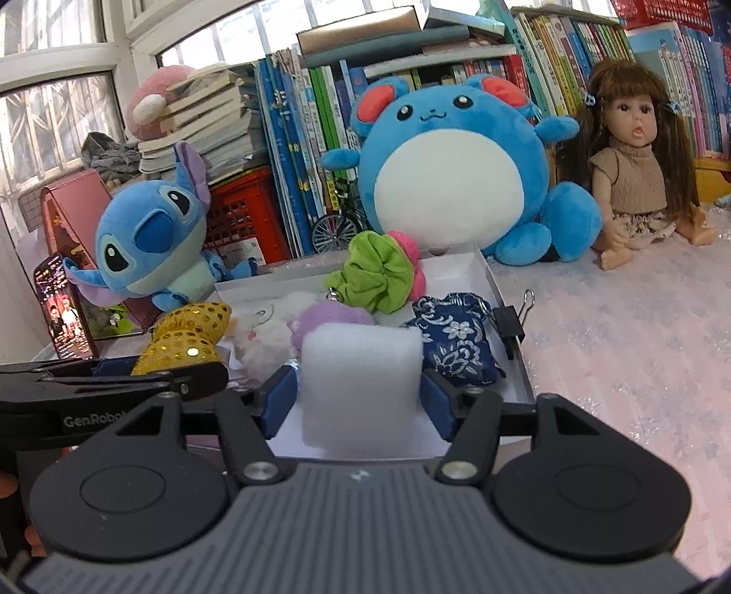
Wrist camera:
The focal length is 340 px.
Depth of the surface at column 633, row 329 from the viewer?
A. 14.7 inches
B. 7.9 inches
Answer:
B
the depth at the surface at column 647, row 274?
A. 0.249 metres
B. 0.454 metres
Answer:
A
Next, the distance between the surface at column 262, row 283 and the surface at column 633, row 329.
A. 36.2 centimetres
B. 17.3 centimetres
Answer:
A
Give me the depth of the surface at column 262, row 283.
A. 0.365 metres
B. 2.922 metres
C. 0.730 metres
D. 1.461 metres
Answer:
A
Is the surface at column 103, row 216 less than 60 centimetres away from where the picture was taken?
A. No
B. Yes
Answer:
B
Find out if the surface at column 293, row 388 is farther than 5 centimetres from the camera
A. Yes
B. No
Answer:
A
